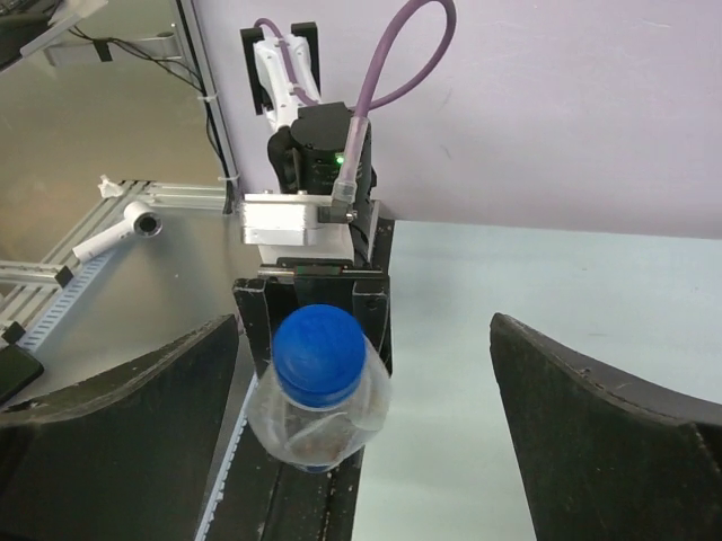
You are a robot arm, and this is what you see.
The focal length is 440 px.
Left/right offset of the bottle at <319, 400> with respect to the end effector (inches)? Left 0.6 inches.
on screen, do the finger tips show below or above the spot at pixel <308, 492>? Above.
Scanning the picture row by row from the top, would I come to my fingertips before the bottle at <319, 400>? Yes.
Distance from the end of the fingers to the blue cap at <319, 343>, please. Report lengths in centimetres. 1.6 centimetres.
